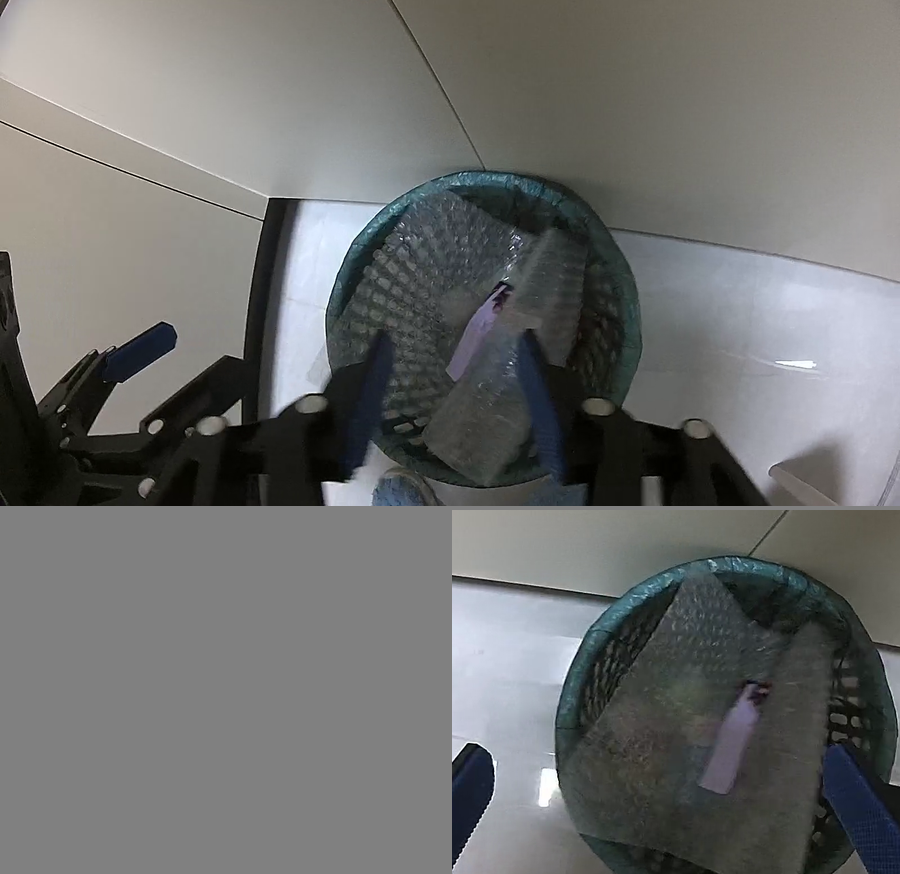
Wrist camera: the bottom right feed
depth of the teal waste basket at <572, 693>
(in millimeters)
Maybe 322 mm.

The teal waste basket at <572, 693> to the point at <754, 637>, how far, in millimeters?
Best guess: 188 mm.

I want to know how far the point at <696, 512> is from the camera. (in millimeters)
I'd say 285 mm.

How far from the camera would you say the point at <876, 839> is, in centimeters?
Close to 8.1 cm.

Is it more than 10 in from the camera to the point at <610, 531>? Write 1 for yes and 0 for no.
1

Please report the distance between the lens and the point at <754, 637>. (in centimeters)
Looks like 40.5 cm.

